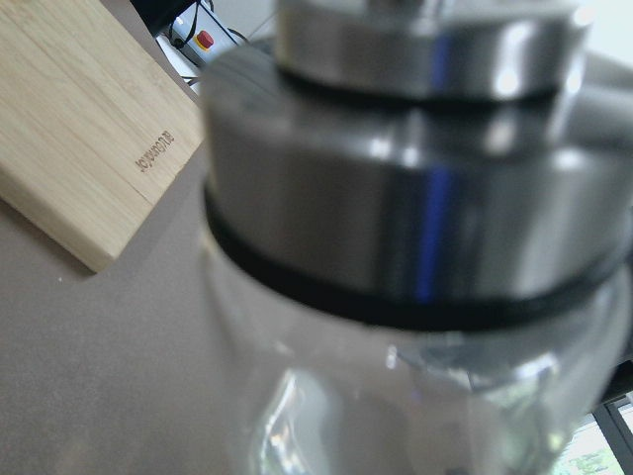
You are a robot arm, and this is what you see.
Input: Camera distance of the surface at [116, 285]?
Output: 10.6 in.
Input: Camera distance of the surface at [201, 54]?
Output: 31.1 in.
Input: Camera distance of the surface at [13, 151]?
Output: 9.4 in.
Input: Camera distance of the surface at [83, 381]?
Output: 8.7 in.
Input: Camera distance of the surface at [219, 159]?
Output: 14.2 in.
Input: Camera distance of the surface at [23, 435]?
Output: 7.3 in.
